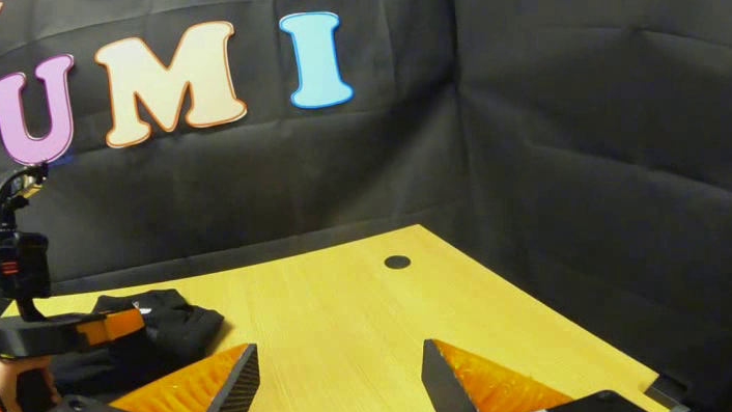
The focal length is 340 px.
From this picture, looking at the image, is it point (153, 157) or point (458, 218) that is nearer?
point (153, 157)

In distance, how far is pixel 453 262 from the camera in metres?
0.651

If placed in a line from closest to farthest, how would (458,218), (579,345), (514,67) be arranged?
(579,345) < (514,67) < (458,218)

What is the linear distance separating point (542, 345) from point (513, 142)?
27.88 inches

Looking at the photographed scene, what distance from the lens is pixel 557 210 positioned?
850 millimetres

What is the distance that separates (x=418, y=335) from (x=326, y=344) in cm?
13.2

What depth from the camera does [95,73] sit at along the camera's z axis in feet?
1.921

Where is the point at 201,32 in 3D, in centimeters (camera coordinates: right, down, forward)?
(-39.5, -50.4, 68.5)

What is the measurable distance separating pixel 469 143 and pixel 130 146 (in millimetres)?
1004

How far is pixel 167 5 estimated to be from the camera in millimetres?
626

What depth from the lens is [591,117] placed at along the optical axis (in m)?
0.681

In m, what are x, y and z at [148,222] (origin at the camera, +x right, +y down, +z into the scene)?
(-0.539, 0.040, 0.729)

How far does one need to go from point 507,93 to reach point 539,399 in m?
0.981

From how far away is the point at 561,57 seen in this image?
695mm

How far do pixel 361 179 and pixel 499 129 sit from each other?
0.453m

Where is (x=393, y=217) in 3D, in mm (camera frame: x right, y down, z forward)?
(85, 37, 1033)

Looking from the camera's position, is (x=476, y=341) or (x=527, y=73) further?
(x=527, y=73)

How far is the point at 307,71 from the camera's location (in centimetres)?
81.8

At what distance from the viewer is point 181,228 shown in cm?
77.2

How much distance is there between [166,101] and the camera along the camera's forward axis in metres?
0.690

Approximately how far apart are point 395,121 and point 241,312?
2.344 ft

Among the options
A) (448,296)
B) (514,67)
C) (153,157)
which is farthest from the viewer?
(514,67)
